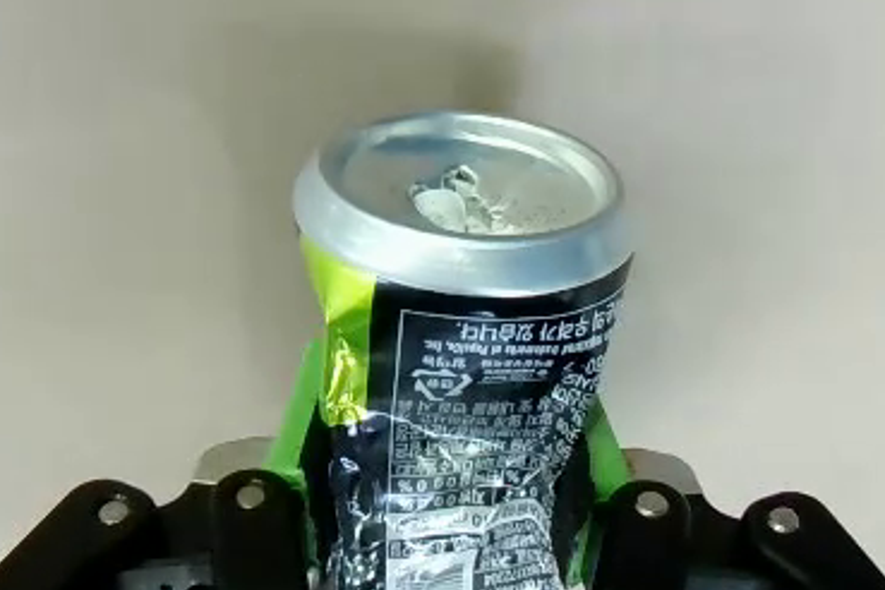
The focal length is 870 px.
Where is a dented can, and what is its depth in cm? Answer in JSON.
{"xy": [464, 236], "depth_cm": 10.7}
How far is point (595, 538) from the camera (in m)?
0.108
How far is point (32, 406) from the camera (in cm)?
19.0
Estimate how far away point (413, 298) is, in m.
0.107
